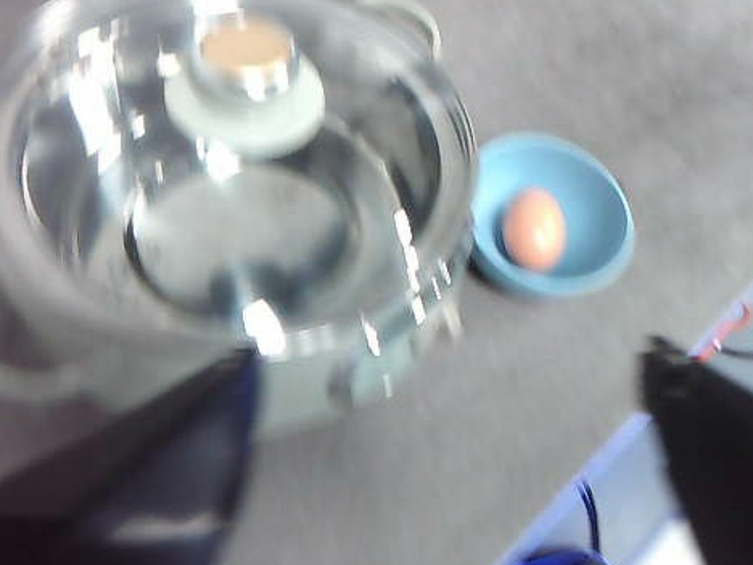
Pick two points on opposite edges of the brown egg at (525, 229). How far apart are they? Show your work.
True span ≈ 4.3 cm
Endpoints: (502, 229), (565, 229)
Span in pixels = 565 − 502 = 63 px
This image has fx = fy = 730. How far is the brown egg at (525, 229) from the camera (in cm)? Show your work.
Depth = focal length × true span / span in pixels = 730 × 4.3 / 63 = 49.8 cm
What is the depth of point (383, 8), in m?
0.460
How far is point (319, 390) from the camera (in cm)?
36.0
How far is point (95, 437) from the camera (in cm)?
9.4
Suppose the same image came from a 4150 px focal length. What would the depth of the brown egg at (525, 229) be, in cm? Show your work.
Depth = focal length × true span / span in pixels = 4150 × 4.3 / 63 = 283.3 cm
